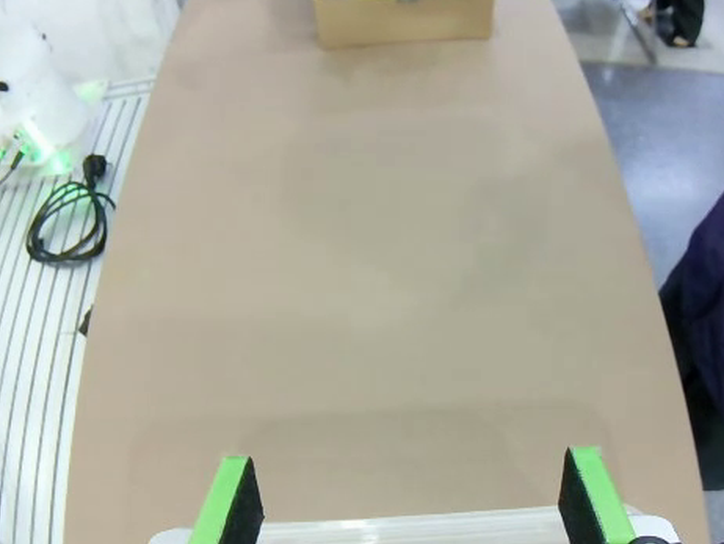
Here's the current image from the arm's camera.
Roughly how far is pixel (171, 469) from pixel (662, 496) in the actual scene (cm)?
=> 44.5 centimeters
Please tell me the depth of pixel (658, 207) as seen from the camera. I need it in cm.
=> 168.9 centimeters
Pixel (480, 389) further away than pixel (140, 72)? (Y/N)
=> N
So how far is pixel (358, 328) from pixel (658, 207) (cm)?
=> 152.6 centimeters
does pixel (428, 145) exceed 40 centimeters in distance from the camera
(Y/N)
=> Y
